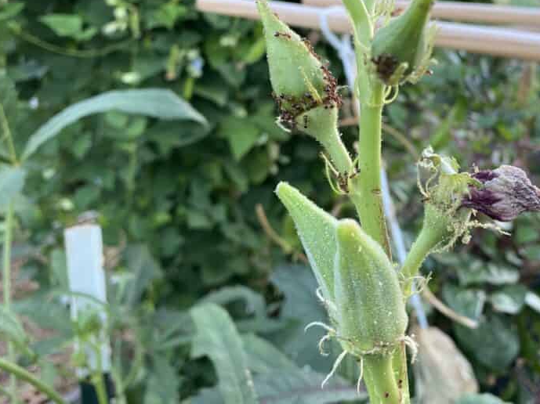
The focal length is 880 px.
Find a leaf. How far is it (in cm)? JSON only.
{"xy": [117, 103], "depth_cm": 61.7}
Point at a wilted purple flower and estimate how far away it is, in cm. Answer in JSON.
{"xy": [512, 195], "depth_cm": 31.7}
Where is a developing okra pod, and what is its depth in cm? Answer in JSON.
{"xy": [303, 89], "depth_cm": 32.7}
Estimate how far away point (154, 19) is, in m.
0.836
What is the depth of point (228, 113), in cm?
88.3
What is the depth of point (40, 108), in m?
0.873
